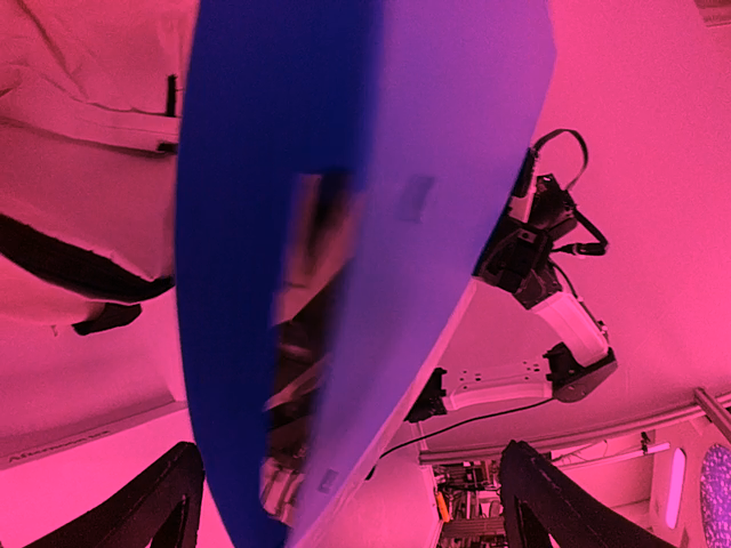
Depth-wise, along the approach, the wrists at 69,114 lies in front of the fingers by 0.23 m.
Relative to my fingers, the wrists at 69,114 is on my left.
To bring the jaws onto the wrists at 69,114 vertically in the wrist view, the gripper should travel 0.10 m up.
